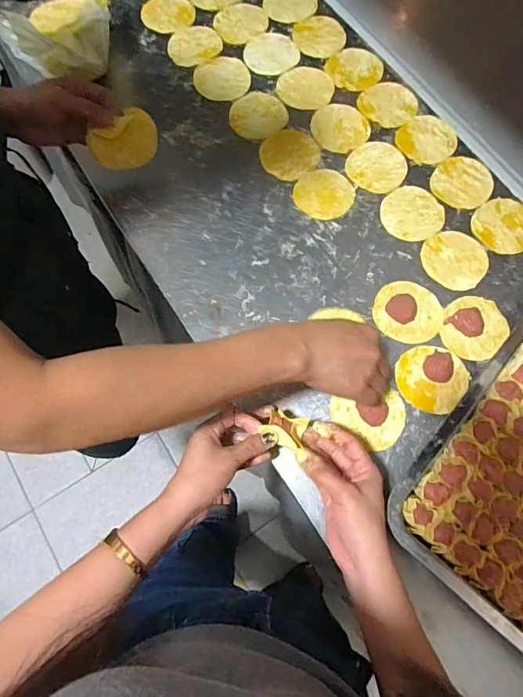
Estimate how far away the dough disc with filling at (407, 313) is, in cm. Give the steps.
Opposite edges: (371, 312), (443, 312)
True size ≈ 9.0 cm
Size in the image = 443 − 371 = 72 px
Focal length ≈ 440 px
Depth = focal length × true size ÷ size in the image = 440 × 9.0 ÷ 72 = 55.0 cm
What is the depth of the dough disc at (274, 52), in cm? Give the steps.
Opposite edges: (242, 55), (300, 55)
True size ≈ 9.0 cm
Size in the image = 300 − 242 = 58 px
Depth = focal length × true size ÷ size in the image = 440 × 9.0 ÷ 58 = 68.3 cm
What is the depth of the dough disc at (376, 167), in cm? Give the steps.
Opposite edges: (344, 168), (408, 167)
True size ≈ 8.9 cm
Size in the image = √((408 − 344)² + (168 − 167)²) = 64 px
Depth = focal length × true size ÷ size in the image = 440 × 8.9 ÷ 64 = 61.2 cm
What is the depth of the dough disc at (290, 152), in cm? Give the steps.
Opposite edges: (264, 169), (313, 139)
True size ≈ 8.1 cm
Size in the image = √((313 − 264)² + (169 − 139)²) = 57 px
Depth = focal length × true size ÷ size in the image = 440 × 8.1 ÷ 57 = 62.5 cm
